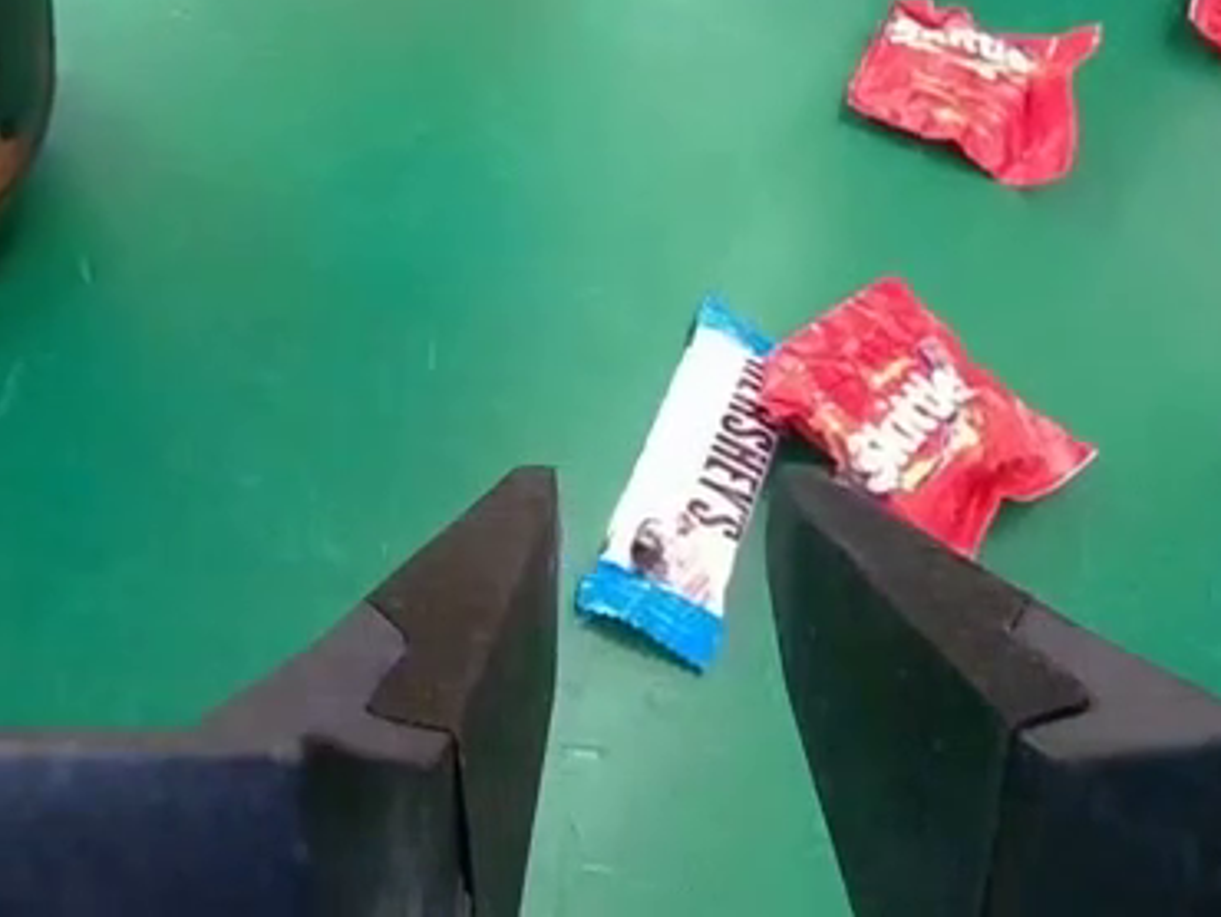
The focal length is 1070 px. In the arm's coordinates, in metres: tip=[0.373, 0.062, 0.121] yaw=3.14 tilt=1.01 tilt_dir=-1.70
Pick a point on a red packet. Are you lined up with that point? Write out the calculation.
Red packet: at (919, 423)
Going straight down, the gripper lands at: (504, 818)
Offset right in the picture ≈ 0.098 m
Offset up in the picture ≈ 0.092 m
Picture right, in the arm's axes = (cos(yaw), sin(yaw)) = (cos(3.14), sin(3.14)) = (-1.000, 0.002)
Picture up, in the arm's axes = (-sin(yaw), cos(yaw)) = (-0.002, -1.000)
Move = offset right · picture right + offset up · picture up = 0.098 · (-1.000, 0.002) + 0.092 · (-0.002, -1.000) = (-0.098, -0.092) m
New position = tip + move = (0.373, 0.062) + (-0.098, -0.092) = (0.275, -0.030) m
Length of the move = √((-0.098)² + (-0.092)²) = 0.134 m
Lined up (within 0.02 m)? 0.134 ≥ 0.02, so no
